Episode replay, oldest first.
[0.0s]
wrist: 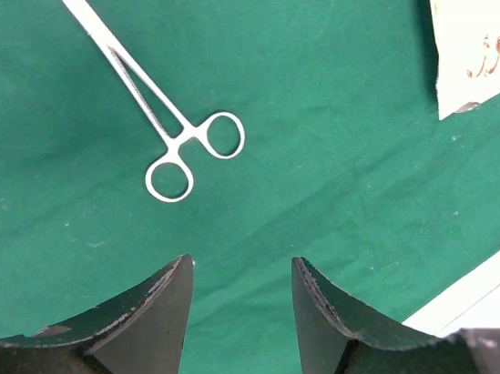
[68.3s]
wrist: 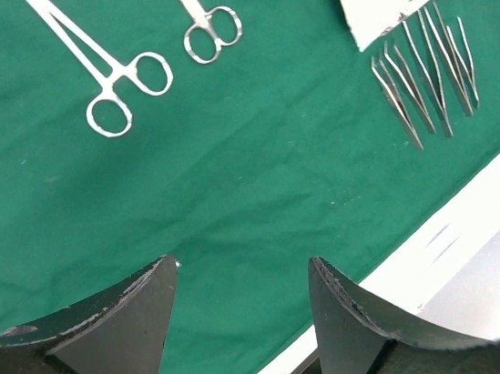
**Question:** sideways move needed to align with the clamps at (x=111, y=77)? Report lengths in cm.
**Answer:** 10.2 cm to the left

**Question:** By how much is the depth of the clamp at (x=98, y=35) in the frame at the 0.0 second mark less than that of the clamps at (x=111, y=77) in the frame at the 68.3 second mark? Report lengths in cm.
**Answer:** 7.6 cm

